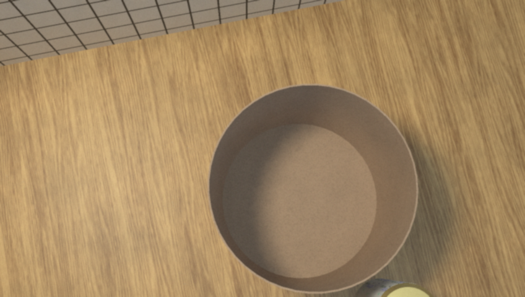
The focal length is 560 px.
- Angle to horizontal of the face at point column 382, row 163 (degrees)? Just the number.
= 86
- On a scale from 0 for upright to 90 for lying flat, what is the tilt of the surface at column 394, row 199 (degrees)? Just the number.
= 3
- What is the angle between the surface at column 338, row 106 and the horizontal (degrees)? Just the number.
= 88
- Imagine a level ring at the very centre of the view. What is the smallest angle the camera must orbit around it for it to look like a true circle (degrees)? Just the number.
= 11
